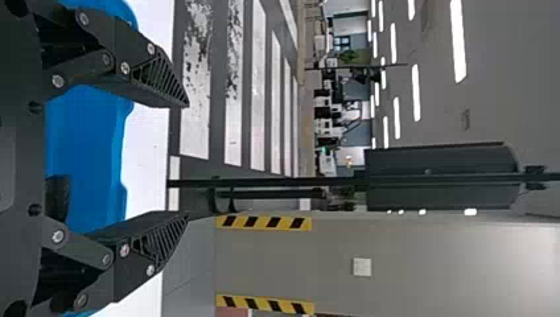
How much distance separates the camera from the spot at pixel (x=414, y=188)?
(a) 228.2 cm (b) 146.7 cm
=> (b) 146.7 cm
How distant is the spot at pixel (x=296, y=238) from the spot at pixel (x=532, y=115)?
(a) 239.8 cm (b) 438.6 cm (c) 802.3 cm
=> (a) 239.8 cm
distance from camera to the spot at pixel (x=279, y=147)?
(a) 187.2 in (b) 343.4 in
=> (a) 187.2 in
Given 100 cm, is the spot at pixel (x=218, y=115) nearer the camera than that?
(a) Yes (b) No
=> (b) No
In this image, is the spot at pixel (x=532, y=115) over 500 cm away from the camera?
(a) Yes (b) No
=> (b) No
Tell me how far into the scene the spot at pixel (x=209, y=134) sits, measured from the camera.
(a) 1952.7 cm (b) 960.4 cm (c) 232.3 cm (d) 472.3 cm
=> (c) 232.3 cm
